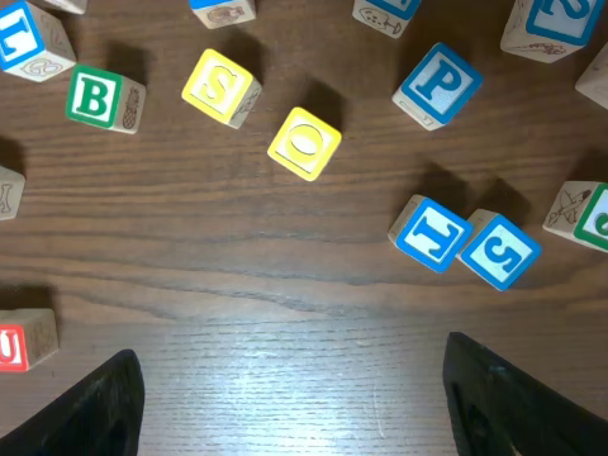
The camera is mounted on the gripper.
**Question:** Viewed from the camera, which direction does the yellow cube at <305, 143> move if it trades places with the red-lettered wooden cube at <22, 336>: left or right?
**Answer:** left

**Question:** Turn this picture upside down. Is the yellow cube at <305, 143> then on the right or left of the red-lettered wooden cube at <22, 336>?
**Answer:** left

